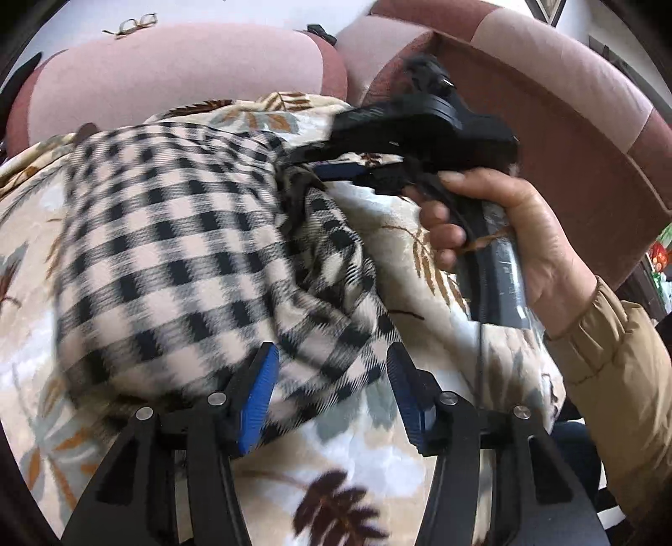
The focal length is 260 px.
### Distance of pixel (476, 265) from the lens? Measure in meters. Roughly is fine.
It's 0.14m away.

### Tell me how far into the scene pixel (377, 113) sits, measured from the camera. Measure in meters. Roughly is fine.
Estimated at 0.13m.

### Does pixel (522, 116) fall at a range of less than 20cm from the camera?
no

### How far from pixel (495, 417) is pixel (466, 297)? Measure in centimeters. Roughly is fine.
My estimate is 10cm.

